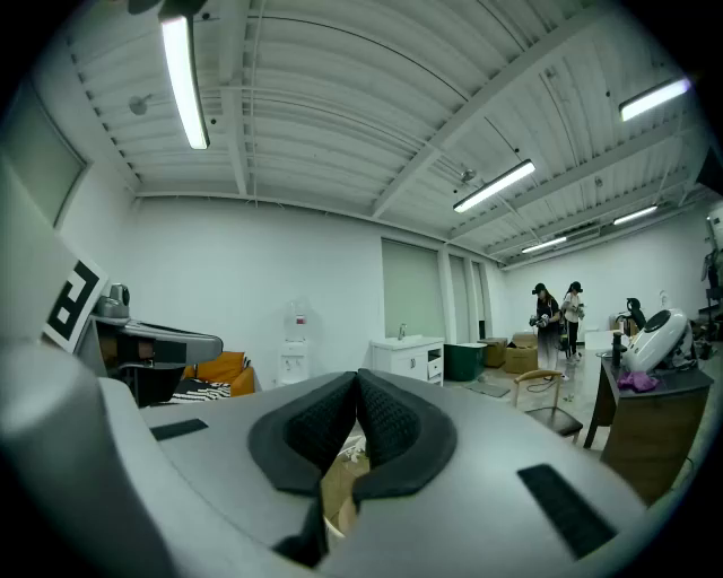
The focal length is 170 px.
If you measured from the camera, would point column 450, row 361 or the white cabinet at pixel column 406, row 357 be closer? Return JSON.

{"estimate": "white cabinet at pixel column 406, row 357"}

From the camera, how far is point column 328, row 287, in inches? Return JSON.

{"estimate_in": 89.1}

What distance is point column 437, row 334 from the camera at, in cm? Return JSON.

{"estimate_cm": 307.0}

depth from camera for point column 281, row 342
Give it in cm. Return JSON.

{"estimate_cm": 169.7}

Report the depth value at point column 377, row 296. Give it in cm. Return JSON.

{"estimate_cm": 254.3}

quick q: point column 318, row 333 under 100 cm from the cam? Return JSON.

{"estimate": false}

